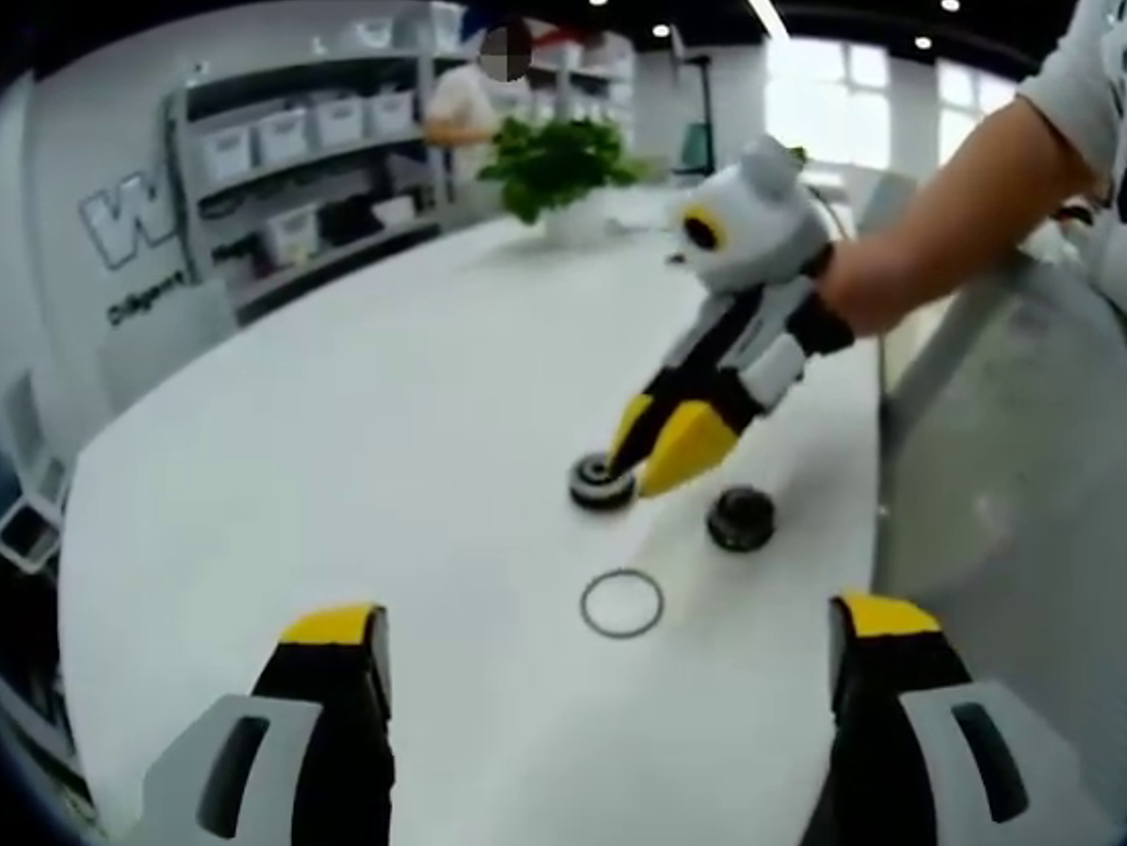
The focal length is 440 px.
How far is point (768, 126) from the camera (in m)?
3.592
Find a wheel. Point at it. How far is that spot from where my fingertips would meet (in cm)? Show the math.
Where the fingertips would meet: at (613, 609), depth ~ 11.6 cm
Wheel: at (596, 491), depth ~ 26.6 cm
Forward = object depth - fingertip depth = 26.6 - 11.6 = 15.0 cm
Right of the fingertips ~ -0.7 cm
Down from the fingertips ~ -0.5 cm
Total distance = sqrt(forward**2 + right**2 + down**2) = sqrt(15.0**2 + (-0.7)**2 + (-0.5)**2) = 15.0 cm
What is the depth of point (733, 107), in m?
3.642
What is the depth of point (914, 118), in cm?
283.4
